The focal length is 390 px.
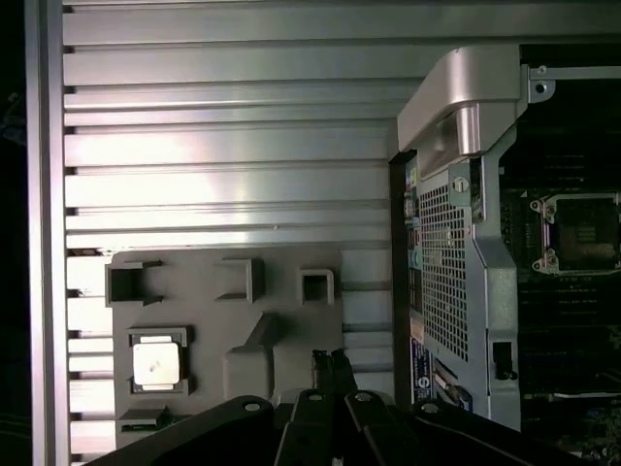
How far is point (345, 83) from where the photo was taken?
1.215 feet

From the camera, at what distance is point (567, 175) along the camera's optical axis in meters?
0.351

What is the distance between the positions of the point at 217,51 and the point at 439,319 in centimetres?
31.7

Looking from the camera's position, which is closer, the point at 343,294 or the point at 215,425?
the point at 215,425

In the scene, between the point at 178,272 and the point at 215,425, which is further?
the point at 178,272

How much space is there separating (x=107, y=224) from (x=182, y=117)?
127 millimetres

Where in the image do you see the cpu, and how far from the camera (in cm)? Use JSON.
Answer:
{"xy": [157, 365], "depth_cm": 34.8}

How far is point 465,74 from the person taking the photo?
0.204 metres

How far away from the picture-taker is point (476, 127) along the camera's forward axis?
8.11 inches

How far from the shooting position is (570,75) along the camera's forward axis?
0.671ft

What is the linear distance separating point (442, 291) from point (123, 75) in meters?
0.354

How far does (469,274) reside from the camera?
8.76 inches

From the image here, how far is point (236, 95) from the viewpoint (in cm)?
37.1

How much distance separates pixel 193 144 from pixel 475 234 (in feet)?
0.896

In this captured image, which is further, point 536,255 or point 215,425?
point 536,255

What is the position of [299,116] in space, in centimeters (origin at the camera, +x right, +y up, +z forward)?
(-0.9, 12.0, 37.1)

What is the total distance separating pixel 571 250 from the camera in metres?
0.350

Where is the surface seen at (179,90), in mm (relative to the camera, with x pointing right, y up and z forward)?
(-126, 146, 372)
